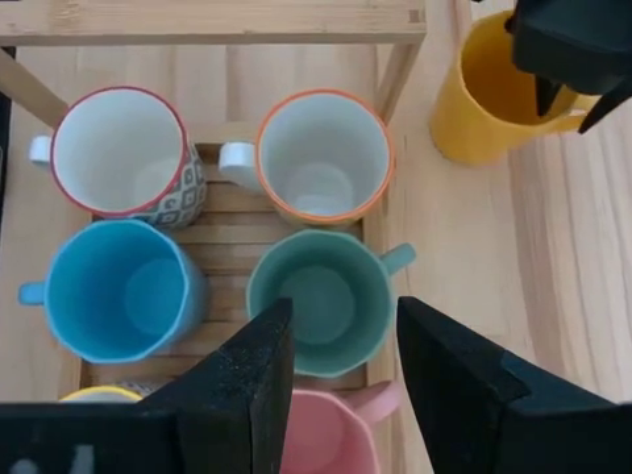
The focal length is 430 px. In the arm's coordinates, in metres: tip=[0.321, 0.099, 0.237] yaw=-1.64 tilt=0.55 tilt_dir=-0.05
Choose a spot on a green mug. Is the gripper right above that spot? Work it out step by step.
Green mug: pixel (316, 296)
Where the gripper would land: (327, 321)
Error right in the image ≈ -0.008 m
Error up in the image ≈ 0.019 m
Image right, in the arm's axes = (cos(yaw), sin(yaw)) = (cos(-1.64), sin(-1.64)) = (-0.069, -0.998)
Image up, in the arm's axes = (-sin(yaw), cos(yaw)) = (0.998, -0.069)
Move = error right · image right + error up · image up = -0.008 · (-0.069, -0.998) + 0.019 · (0.998, -0.069) = (0.020, 0.007) m
Goal = tip + move = (0.321, 0.099) + (0.020, 0.007) = (0.341, 0.106) m
Length of the move = √(0.020² + 0.007²) = 0.021 m
Lined up (within 0.02 m)? 0.021 ≥ 0.02, so no
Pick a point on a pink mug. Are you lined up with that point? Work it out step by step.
Pink mug: pixel (333, 428)
Where the gripper would land: (327, 321)
Error right in the image ≈ 0.005 m
Error up in the image ≈ -0.082 m
Image right, in the arm's axes = (cos(yaw), sin(yaw)) = (cos(-1.64), sin(-1.64)) = (-0.069, -0.998)
Image up, in the arm's axes = (-sin(yaw), cos(yaw)) = (0.998, -0.069)
Move = error right · image right + error up · image up = 0.005 · (-0.069, -0.998) + (-0.082) · (0.998, -0.069) = (-0.082, 0.001) m
Goal = tip + move = (0.321, 0.099) + (-0.082, 0.001) = (0.239, 0.100) m
Length of the move = √((-0.082)² + 0.001²) = 0.082 m
Lined up (within 0.02 m)? 0.082 ≥ 0.02, so no
